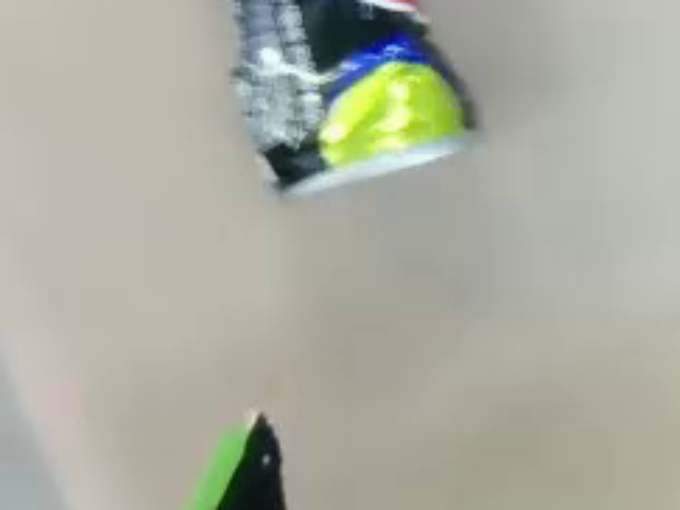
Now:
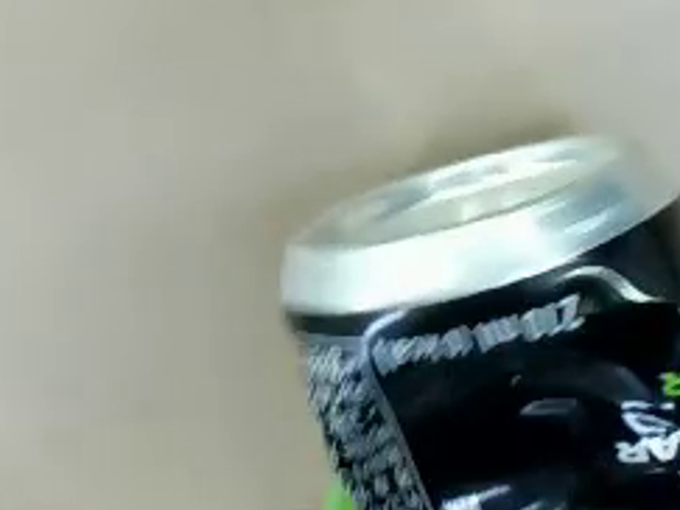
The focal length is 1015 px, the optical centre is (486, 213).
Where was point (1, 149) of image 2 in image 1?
out of view
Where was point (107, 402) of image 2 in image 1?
out of view
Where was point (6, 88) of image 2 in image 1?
out of view
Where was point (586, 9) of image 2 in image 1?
out of view
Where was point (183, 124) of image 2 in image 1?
out of view
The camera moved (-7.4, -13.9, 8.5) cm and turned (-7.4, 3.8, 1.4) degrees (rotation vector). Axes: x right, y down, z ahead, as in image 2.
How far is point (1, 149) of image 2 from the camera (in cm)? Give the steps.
In image 1: out of view, so can't triangulate
Estimated depth ≈ 15.1 cm
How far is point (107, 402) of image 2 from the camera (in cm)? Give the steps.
In image 1: out of view, so can't triangulate
Estimated depth ≈ 16.0 cm
